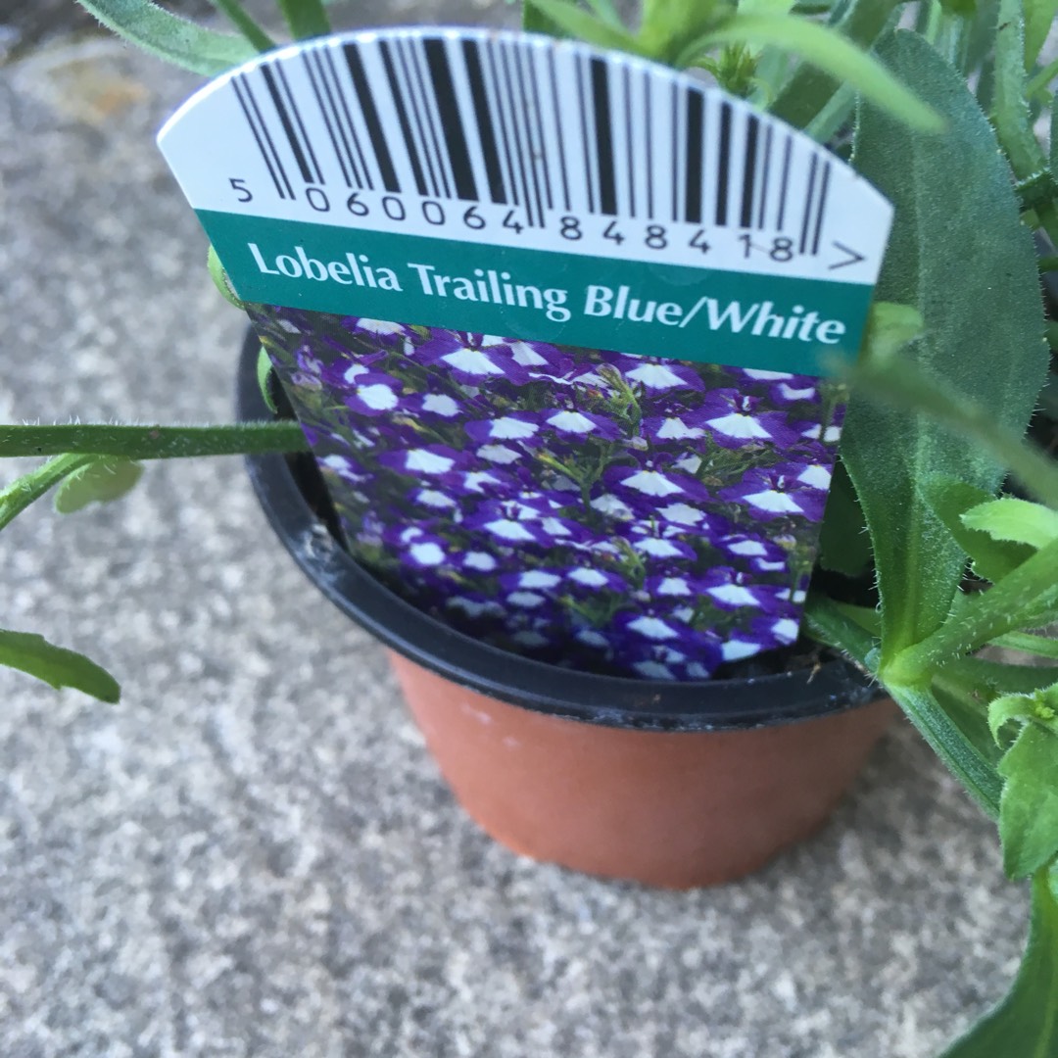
Q1. How long is the plastic plant pot at pixel column 593, row 728 from one end to the other?
(A) 28.8 inches (B) 13.8 inches (C) 6.6 inches (D) 3.2 inches
A1. D

Q2. Ignore everything else; how wide is the green leaf at pixel column 947, row 340?
(A) 2.9 inches (B) 0.6 inches (C) 1.4 inches
A2. B

Q3. distance from the plastic plant pot at pixel column 593, row 728 to the black pot rim at pixel column 516, row 669?
A3. 0.7 inches

